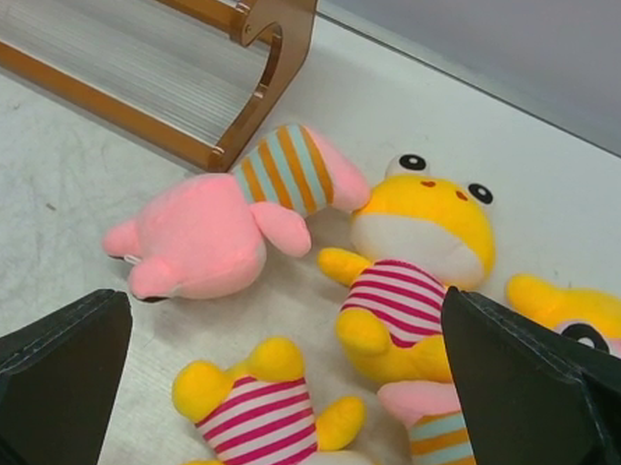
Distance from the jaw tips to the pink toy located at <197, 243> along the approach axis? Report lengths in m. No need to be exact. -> 0.17 metres
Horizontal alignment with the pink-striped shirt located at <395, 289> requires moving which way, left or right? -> right
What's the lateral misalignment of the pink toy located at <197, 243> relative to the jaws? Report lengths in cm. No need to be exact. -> left 6 centimetres
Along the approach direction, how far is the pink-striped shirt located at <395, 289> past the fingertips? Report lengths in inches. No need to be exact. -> 6 inches
